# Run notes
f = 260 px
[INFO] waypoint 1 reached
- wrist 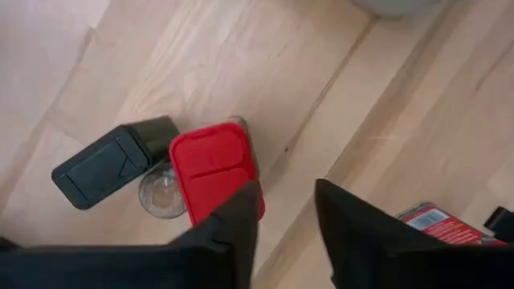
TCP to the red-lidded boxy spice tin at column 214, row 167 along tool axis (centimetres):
4.3
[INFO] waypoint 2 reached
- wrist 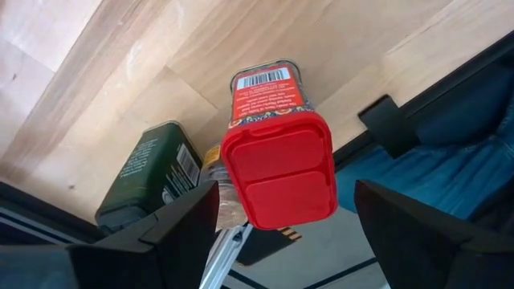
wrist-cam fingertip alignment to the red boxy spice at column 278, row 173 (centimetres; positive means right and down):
[-0.1, -0.4]
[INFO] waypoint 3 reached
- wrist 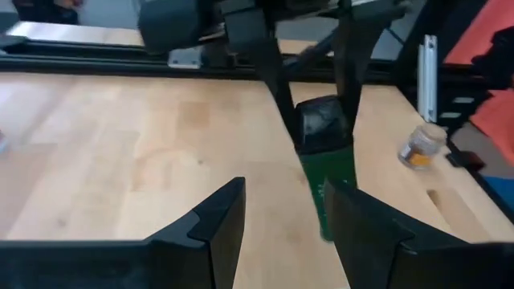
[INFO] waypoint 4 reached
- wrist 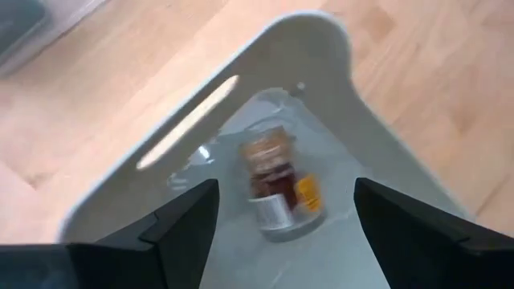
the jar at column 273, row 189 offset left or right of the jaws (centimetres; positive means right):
-0.2
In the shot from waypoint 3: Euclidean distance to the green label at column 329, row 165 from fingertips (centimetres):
4.2
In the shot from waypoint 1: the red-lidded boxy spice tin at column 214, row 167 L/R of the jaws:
left
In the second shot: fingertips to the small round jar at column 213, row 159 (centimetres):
8.5
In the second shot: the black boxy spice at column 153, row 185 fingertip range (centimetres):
7.7
